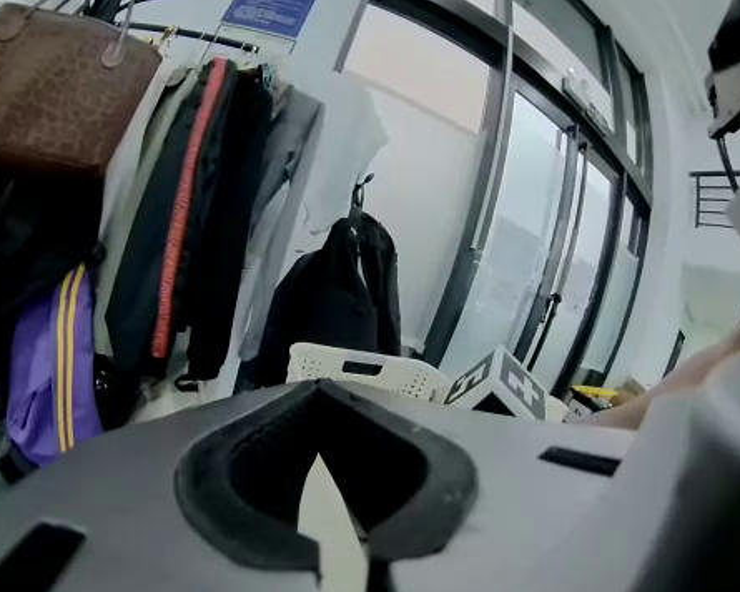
camera to the point at (x=539, y=285) distance pls
Its depth is about 1.64 meters.
How far does the camera sit from the point at (x=461, y=350)?
About 1.55 meters from the camera.
What's farther from the viewpoint: the point at (x=293, y=59) or the point at (x=494, y=233)?
I think the point at (x=494, y=233).
What's the range from the camera to the point at (x=345, y=258)?
It's 0.54 meters away.
The point at (x=443, y=90) is how far from the camera?
That's 1.14 meters.
Estimate the distance between the camera and the point at (x=468, y=325).
Its depth is about 1.51 meters.
